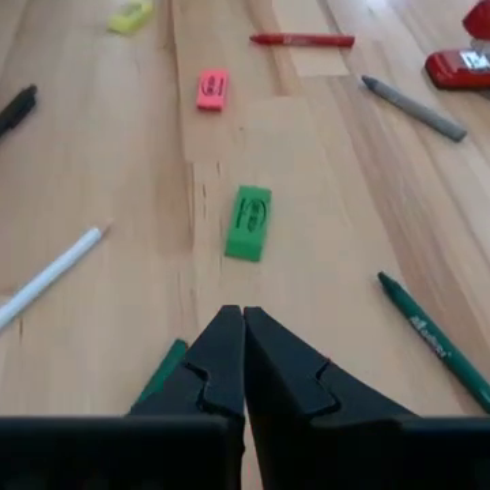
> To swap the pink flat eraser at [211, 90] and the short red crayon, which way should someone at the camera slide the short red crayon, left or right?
Left
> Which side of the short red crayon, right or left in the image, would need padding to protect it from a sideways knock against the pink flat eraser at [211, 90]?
Left
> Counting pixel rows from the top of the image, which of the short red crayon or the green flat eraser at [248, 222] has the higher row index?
The green flat eraser
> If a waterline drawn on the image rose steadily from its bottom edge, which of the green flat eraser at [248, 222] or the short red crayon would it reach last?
The short red crayon
